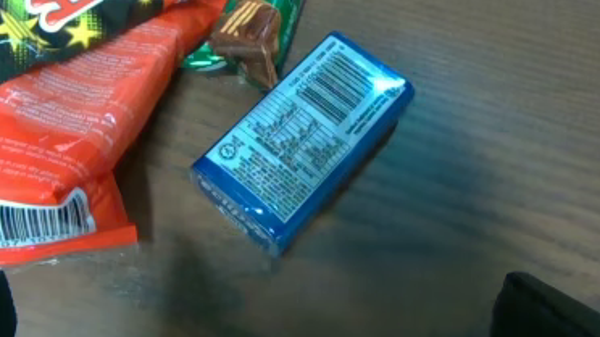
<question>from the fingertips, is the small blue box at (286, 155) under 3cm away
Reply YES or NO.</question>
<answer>NO</answer>
